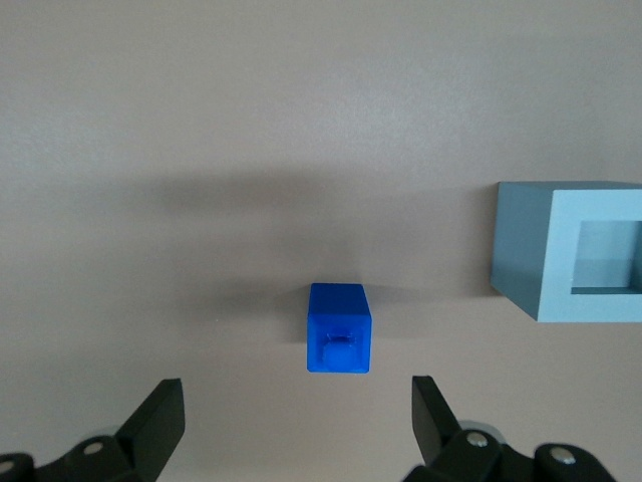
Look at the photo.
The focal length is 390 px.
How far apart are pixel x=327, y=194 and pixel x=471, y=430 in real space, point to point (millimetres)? approx. 243 mm
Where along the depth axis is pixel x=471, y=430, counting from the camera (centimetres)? approx. 9.8 cm
